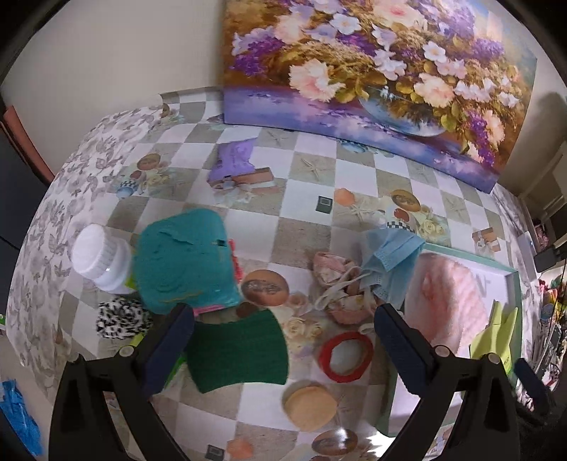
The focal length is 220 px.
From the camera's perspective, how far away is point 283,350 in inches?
7.12

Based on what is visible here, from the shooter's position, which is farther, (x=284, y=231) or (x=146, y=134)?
(x=146, y=134)

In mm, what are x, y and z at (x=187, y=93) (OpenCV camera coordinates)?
(-196, -311, 340)

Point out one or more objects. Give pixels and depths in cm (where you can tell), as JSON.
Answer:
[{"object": "red ring", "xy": [346, 356]}, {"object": "blue face mask", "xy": [390, 262], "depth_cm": 18.1}, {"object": "flower painting", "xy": [372, 78], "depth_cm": 24.4}, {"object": "tan round sponge", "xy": [310, 408], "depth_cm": 17.3}, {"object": "white-capped bottle", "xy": [103, 259], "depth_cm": 13.9}, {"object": "pink baby shoe", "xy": [349, 311], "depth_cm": 20.1}]

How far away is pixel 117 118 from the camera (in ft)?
1.29

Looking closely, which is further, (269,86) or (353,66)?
(269,86)

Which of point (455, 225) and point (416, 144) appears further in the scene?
point (416, 144)

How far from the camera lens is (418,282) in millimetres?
234

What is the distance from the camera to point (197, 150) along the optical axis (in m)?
0.32

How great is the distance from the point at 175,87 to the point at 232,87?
20.0 cm

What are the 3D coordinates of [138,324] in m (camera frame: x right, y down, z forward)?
(-0.126, 0.070, 0.149)

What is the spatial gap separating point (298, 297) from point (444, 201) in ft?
0.99

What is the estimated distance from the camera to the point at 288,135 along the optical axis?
1.107ft

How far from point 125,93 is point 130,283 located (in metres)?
0.56

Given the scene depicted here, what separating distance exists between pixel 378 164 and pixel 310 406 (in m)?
0.35

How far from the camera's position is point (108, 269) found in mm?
150

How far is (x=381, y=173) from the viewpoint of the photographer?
309mm

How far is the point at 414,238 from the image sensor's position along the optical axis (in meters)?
0.20
